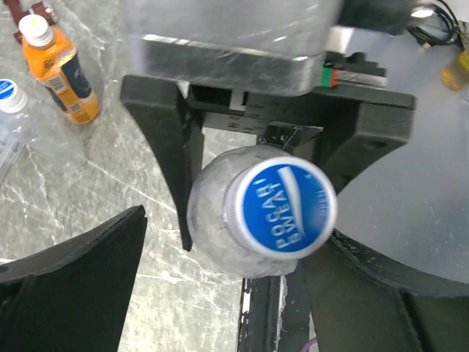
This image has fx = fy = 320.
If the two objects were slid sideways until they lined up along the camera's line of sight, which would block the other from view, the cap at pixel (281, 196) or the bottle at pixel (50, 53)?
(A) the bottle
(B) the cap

B

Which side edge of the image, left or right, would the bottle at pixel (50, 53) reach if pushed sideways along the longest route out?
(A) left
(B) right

B

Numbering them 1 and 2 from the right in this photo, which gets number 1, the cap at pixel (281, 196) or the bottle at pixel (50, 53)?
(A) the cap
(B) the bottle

A

